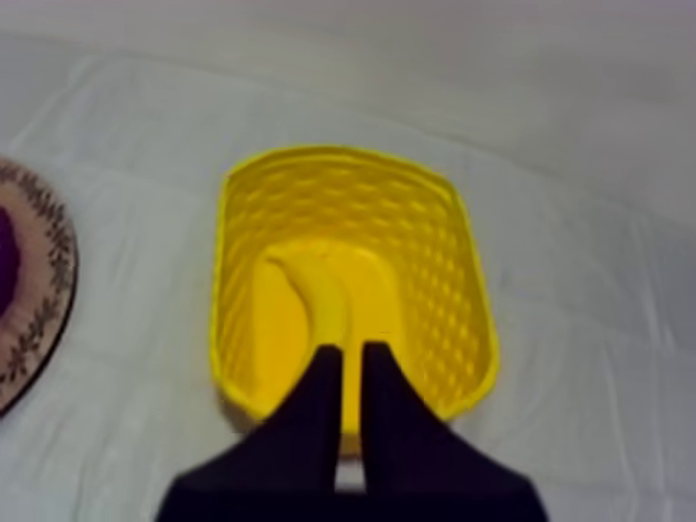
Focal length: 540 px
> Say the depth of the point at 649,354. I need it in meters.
0.466 m
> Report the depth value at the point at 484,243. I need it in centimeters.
50.6 cm
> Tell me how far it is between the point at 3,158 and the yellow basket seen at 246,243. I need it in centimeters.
27.0 cm
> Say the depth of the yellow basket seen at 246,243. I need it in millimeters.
417 mm
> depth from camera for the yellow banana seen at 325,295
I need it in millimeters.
437 mm
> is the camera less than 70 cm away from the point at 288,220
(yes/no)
yes
